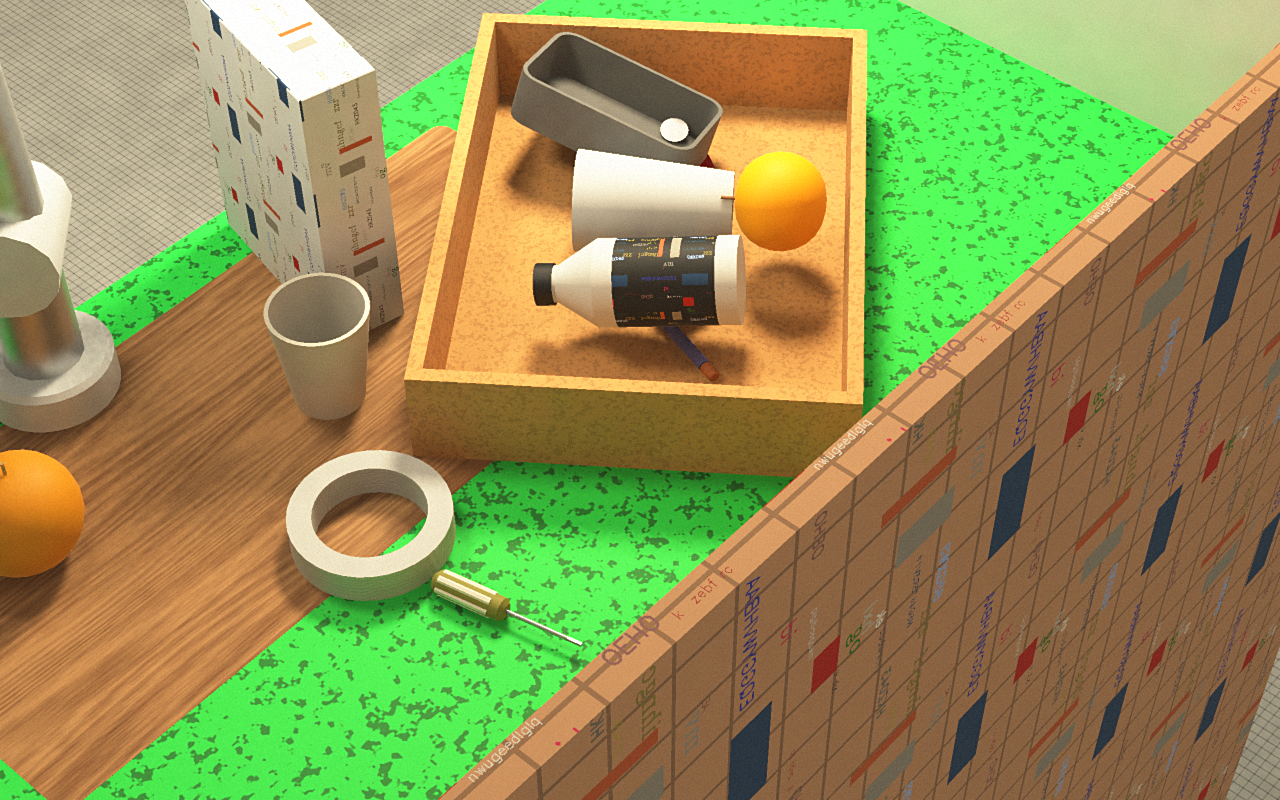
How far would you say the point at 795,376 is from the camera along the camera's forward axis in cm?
149.6

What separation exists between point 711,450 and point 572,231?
0.21 meters

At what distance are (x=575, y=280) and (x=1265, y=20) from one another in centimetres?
54.6

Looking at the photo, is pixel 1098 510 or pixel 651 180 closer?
pixel 1098 510

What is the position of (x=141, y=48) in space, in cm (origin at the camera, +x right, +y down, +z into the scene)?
(-73.7, -52.0, 314.8)

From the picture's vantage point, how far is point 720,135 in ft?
5.50

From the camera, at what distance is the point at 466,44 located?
124.07 inches

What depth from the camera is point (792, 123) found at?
1.69 metres

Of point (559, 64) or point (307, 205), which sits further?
point (559, 64)

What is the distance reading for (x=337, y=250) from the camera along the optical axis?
146.3 cm

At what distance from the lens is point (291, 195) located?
1.46 meters

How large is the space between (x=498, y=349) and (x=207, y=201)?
149.9 cm

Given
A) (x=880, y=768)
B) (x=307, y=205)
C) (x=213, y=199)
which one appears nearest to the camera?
(x=880, y=768)

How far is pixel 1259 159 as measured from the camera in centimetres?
118.7

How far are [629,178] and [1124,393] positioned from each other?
454 millimetres

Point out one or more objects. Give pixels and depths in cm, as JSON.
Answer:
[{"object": "bottle", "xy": [650, 281], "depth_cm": 145.2}]

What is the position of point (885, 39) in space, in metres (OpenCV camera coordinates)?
(0.204, -0.299, 1.767)

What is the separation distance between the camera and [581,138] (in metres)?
1.59
